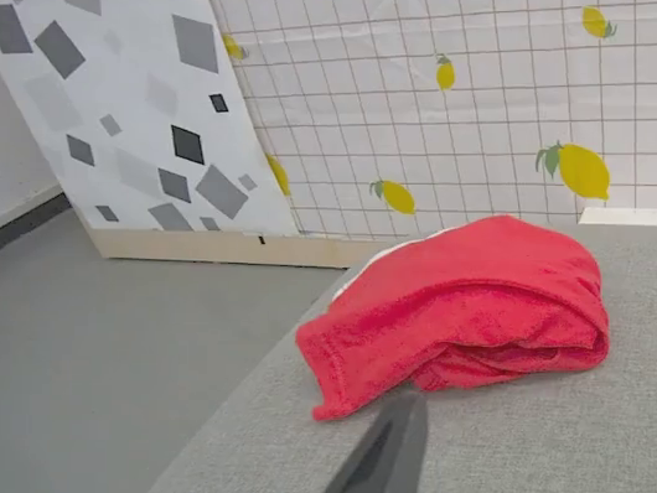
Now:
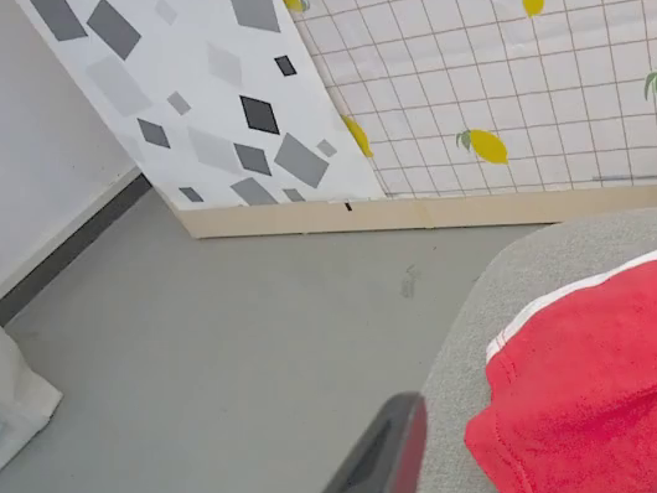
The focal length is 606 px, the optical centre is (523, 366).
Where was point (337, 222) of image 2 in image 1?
[250, 254]
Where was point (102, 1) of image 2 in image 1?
[53, 24]
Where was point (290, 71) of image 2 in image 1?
[222, 108]
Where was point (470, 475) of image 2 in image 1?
[301, 376]
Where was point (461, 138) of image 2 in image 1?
[374, 187]
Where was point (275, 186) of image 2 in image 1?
[193, 213]
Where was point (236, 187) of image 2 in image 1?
[153, 211]
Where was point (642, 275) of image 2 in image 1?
[451, 233]
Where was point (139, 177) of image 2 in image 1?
[58, 195]
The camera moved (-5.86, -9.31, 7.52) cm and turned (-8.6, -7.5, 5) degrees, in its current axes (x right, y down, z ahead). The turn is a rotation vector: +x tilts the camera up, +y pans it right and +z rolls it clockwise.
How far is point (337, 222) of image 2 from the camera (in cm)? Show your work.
Match in image 1: (250, 254)
Lens distortion: small
With the camera's turn undone = (250, 254) rotated by (8.6, 7.5, -5) degrees = (320, 186)
Shift in y = 186 − 222 = -36 px
Pixels from centre = 186 − 366 = -180 px
Depth = (focal length × move down − pixels from centre × move ahead) ÷ shift = (606 × (-9.31) − (-180) × 7.52) ÷ (-36) = (-5641.86 − (-1353.6)) ÷ (-36) = -4288.26 ÷ (-36) = 119.1 cm
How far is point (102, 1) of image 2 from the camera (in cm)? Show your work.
Match in image 1: (53, 24)
Lens distortion: too large to triangulate
Depth by eye ≈ 94.8 cm
